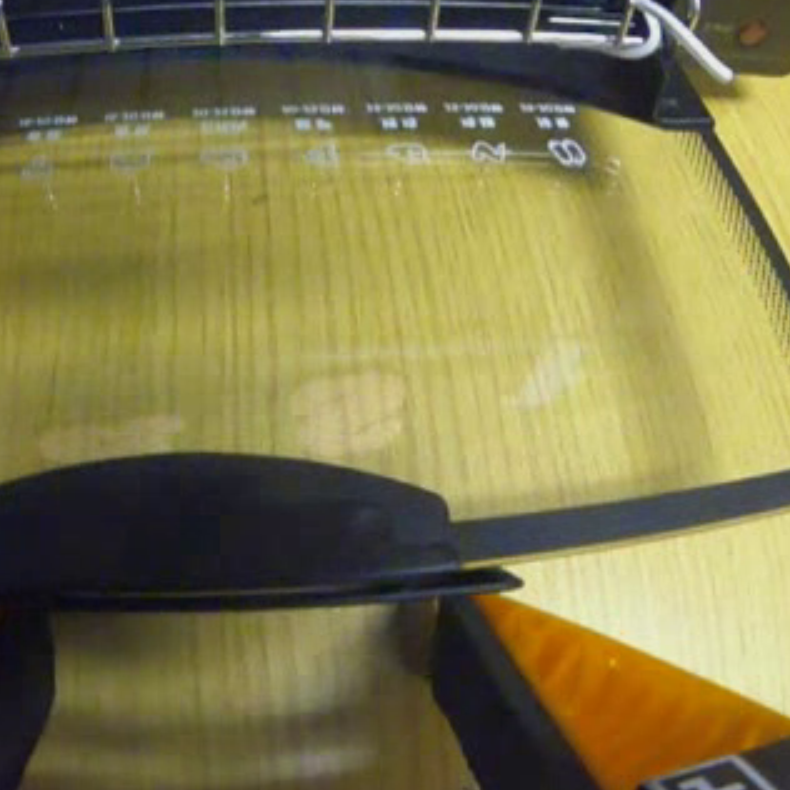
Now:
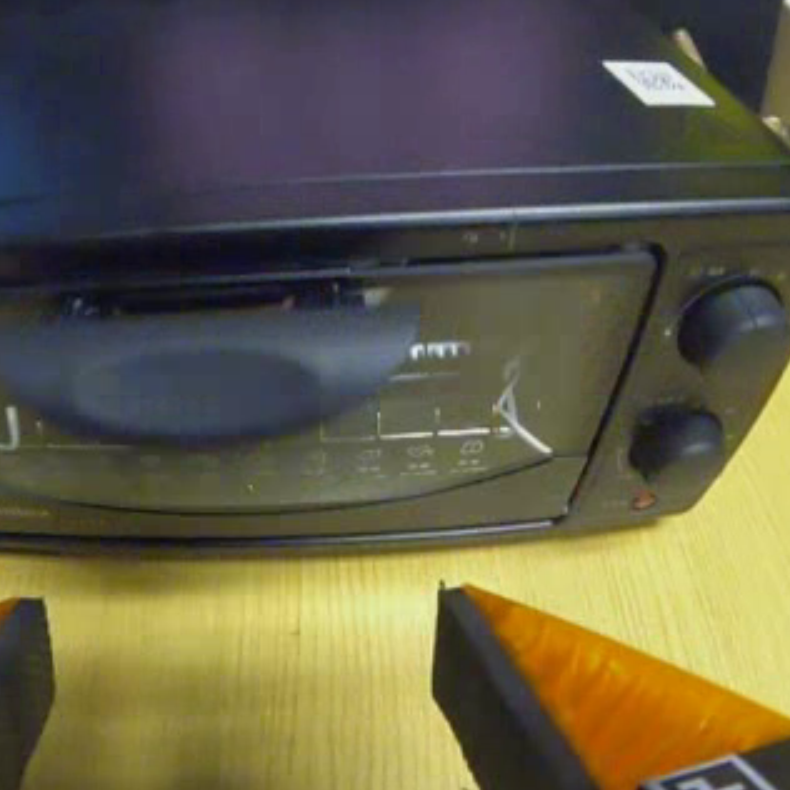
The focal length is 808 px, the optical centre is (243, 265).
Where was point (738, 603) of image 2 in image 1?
out of view
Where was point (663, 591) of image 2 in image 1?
[773, 198]
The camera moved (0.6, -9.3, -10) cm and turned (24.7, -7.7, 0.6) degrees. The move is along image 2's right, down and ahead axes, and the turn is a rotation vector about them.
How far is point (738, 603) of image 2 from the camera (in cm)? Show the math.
Same point in image 1: out of view, so can't triangulate
Depth by eye: about 24.6 cm
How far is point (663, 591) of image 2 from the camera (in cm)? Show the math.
Same point in image 1: (773, 198)
Lens distortion: too large to triangulate
Depth by eye: about 26.0 cm
